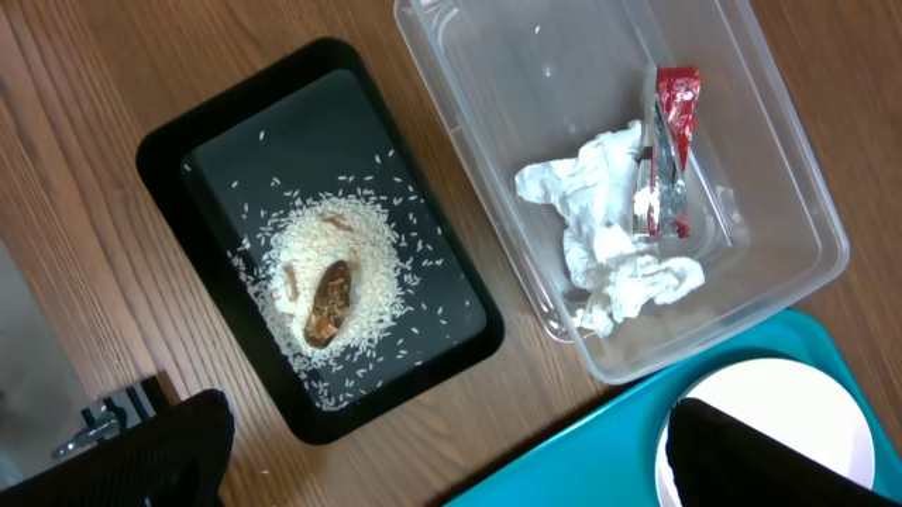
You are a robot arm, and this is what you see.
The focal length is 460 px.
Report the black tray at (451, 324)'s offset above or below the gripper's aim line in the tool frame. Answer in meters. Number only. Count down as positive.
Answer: 0.152
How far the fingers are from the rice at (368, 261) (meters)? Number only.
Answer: 0.292
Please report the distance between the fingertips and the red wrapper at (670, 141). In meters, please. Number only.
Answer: 0.309
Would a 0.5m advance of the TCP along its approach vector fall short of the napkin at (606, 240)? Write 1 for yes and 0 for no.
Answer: 0
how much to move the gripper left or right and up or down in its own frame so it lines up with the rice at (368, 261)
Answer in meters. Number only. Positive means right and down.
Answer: [-0.069, 0.099]
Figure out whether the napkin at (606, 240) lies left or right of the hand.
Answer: right
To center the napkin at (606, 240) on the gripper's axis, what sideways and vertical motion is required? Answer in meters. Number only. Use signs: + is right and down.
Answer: [0.114, 0.066]
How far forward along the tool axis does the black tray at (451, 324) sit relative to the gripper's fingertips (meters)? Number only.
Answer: 0.252
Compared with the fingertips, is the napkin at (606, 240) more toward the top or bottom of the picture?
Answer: top
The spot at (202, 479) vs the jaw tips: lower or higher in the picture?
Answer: lower
